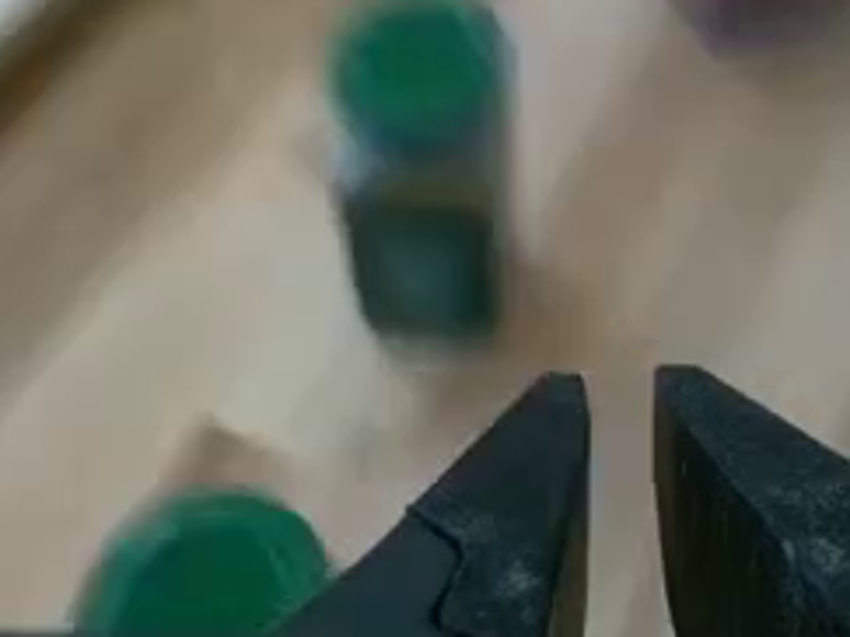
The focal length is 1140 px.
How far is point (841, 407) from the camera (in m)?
0.33
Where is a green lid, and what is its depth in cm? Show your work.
Pixel: (218, 565)
Opposite edges: (99, 565), (327, 565)
Apparent span = 327 − 99 = 228 px
Actual span ≈ 4.0 cm
Distance from the camera = focal length × actual span ÷ apparent span = 1140 × 4.0 ÷ 228 = 20.0 cm
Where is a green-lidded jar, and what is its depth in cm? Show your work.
Pixel: (418, 57)
Opposite edges: (337, 164), (505, 164)
Apparent span = 505 − 337 = 168 px
Actual span ≈ 4.2 cm
Distance from the camera = focal length × actual span ÷ apparent span = 1140 × 4.2 ÷ 168 = 28.5 cm
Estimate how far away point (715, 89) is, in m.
0.40
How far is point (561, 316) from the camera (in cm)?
34.9
